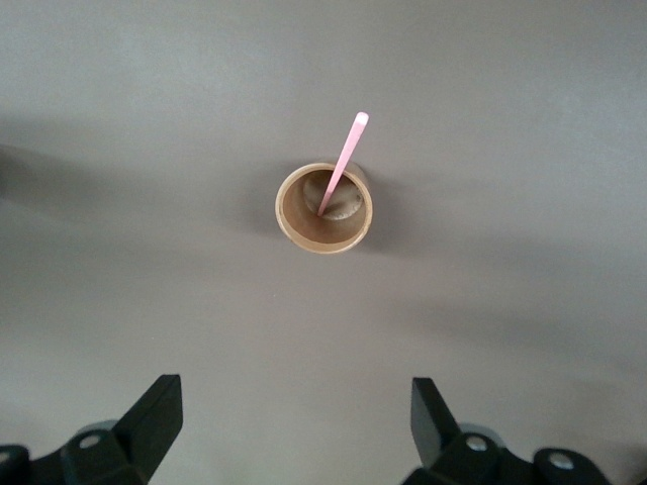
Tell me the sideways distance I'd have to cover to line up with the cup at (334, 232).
0.021 m to the right, approximately.
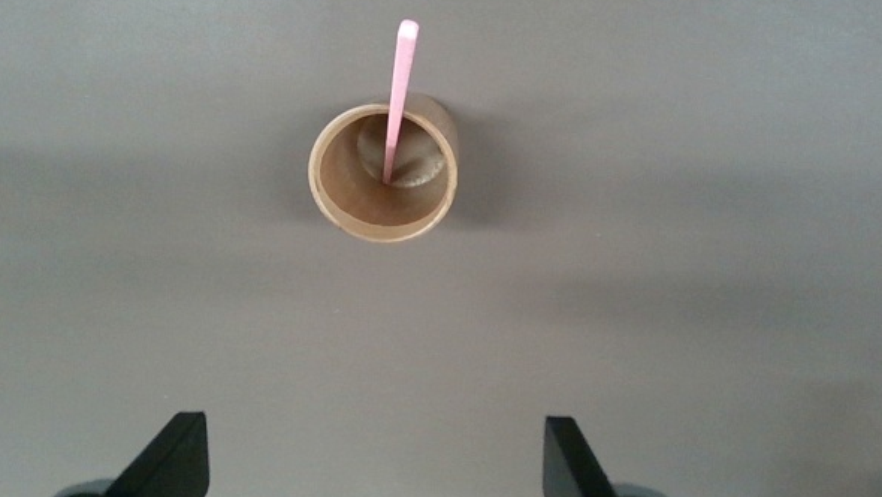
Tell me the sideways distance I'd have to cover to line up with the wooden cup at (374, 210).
0.016 m to the left, approximately.
